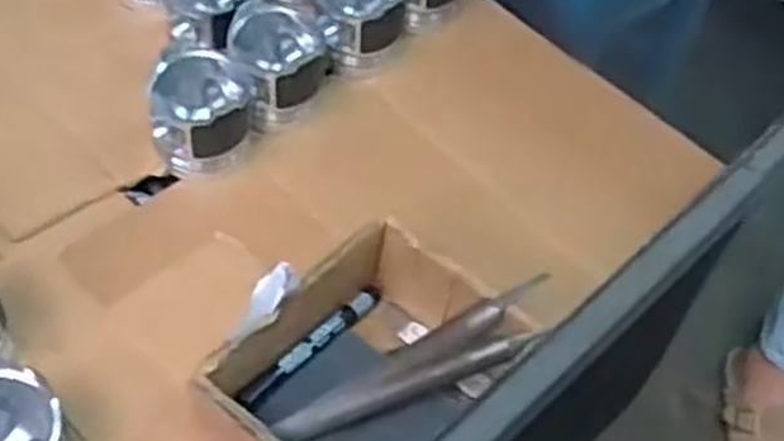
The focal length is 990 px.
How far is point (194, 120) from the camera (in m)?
0.786
